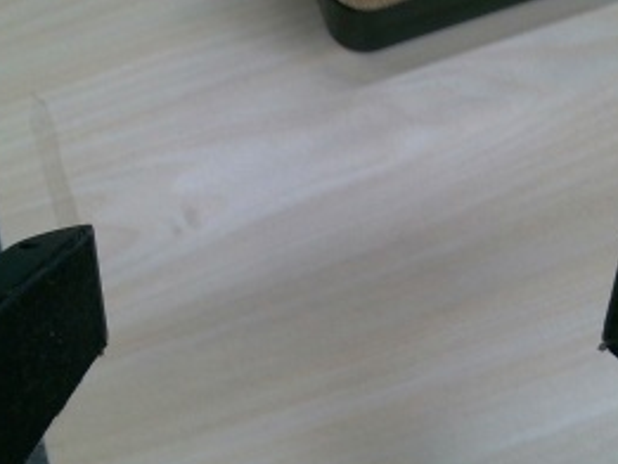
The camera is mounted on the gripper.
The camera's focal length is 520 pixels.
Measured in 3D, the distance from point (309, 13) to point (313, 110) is 0.048m.
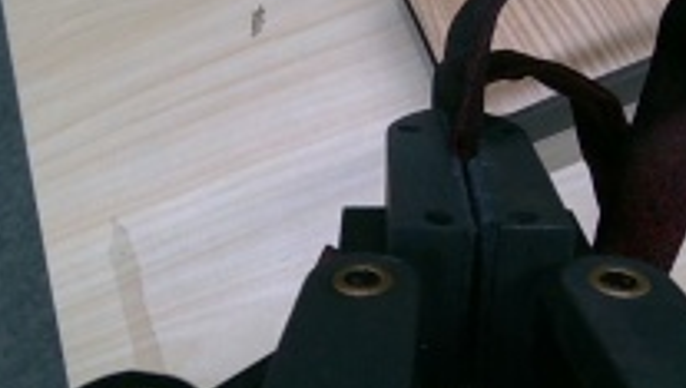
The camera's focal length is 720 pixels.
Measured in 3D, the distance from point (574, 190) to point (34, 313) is 0.917m.
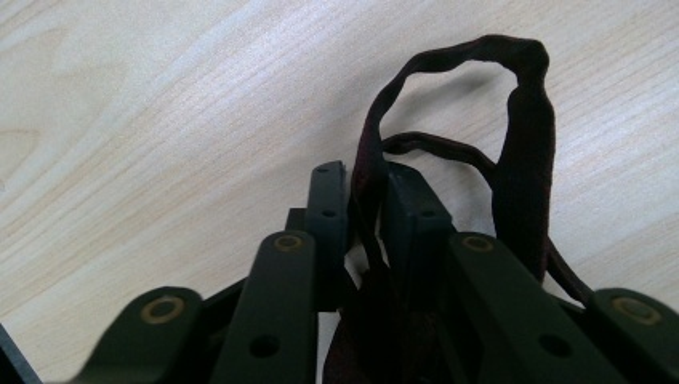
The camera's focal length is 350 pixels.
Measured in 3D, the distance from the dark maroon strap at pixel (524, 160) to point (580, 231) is 0.041m.
